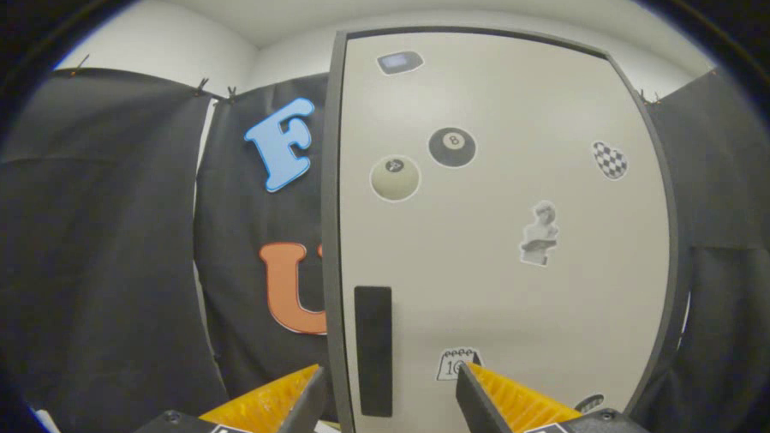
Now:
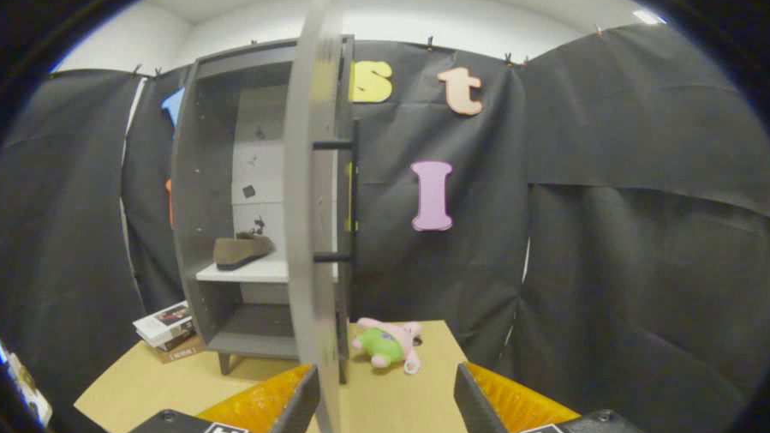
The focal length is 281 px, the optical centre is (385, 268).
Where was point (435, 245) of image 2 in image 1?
hidden
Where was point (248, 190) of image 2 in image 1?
hidden
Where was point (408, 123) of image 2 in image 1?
hidden
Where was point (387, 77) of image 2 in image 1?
hidden
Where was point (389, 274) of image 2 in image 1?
hidden
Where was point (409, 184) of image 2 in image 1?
hidden
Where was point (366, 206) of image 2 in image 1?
hidden
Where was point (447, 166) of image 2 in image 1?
hidden
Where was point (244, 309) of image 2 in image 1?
hidden
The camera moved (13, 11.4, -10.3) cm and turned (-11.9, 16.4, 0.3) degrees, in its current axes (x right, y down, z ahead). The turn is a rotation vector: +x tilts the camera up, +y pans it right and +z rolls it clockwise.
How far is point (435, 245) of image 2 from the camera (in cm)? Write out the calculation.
Same point in image 1: hidden, so can't triangulate
Depth ≈ 105.4 cm
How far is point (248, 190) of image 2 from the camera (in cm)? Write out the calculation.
Same point in image 1: hidden, so can't triangulate
Depth ≈ 74.3 cm
